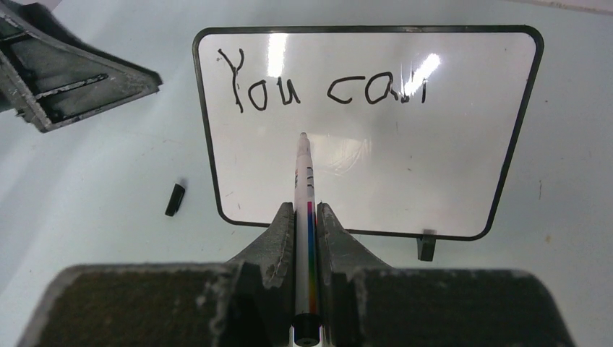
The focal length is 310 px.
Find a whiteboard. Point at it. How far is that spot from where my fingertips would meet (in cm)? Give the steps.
Where the fingertips would meet: pixel (308, 210), depth: about 14.9 cm
Whiteboard: pixel (403, 97), depth: about 27.6 cm
Forward = object depth - fingertip depth = 27.6 - 14.9 = 12.7 cm
Right of the fingertips: about 8.4 cm
Down from the fingertips: about -8.6 cm
Distance = sqrt(forward^2 + right^2 + down^2) = sqrt(12.7^2 + 8.4^2 + (-8.6)^2) = 17.5 cm
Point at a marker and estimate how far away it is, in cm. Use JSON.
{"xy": [307, 321], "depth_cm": 8.5}
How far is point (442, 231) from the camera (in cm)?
33.0
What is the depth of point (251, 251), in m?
0.09
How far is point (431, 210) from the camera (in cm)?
32.0
